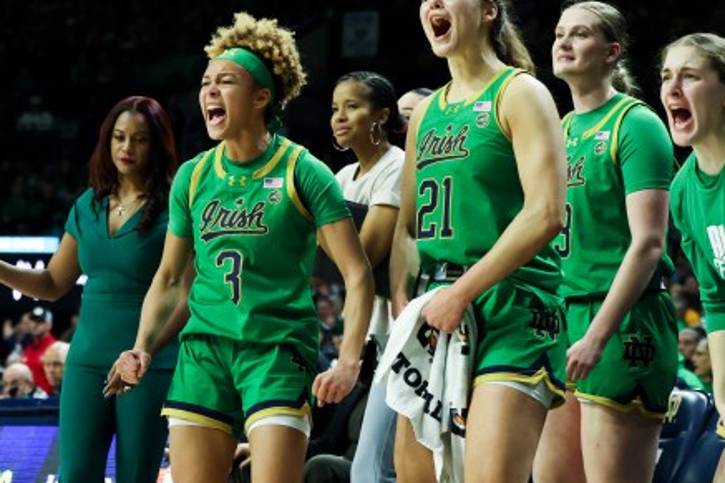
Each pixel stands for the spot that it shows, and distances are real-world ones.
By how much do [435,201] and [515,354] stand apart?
449mm

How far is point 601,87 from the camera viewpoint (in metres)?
4.52

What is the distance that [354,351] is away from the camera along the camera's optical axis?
426cm

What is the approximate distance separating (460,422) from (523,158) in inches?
25.8

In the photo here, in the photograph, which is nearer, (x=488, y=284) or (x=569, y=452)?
(x=488, y=284)

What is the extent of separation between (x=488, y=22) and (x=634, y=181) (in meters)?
0.62

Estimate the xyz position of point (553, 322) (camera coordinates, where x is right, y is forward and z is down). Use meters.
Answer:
(0.47, 3.90, 0.20)

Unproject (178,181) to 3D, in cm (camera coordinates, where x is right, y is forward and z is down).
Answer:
(-54, 467, -18)

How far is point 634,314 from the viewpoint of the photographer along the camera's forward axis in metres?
4.38

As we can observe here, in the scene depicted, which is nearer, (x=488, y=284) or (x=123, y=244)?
(x=488, y=284)

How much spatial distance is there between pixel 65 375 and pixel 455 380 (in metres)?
1.73

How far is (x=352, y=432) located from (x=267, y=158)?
172cm

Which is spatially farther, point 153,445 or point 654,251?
point 153,445

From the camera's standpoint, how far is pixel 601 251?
4440mm

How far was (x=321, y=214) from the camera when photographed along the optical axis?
14.7 feet

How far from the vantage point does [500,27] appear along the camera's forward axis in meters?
4.15

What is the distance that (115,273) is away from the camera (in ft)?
16.8

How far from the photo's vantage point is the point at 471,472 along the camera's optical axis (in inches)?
146

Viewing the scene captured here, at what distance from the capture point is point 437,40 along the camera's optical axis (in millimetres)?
4040

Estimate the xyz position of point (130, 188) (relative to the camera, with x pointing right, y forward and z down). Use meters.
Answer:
(-0.77, 5.29, -0.18)

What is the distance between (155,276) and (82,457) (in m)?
0.62
